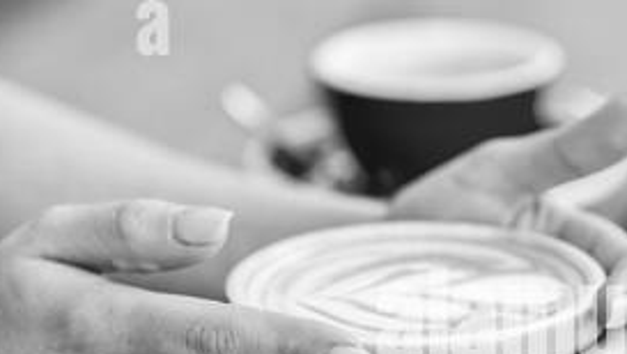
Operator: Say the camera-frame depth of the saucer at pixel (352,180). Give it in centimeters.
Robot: The saucer at pixel (352,180) sits about 82.6 cm away.
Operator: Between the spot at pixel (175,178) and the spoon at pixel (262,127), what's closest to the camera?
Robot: Looks like the spot at pixel (175,178).
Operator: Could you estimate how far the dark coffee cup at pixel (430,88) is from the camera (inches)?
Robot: It's 31.1 in away.
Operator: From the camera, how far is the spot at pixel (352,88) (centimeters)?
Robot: It's 79.6 cm away.
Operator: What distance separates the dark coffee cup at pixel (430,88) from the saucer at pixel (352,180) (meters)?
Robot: About 0.056 m.
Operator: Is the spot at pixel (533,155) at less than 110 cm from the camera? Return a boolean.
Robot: True
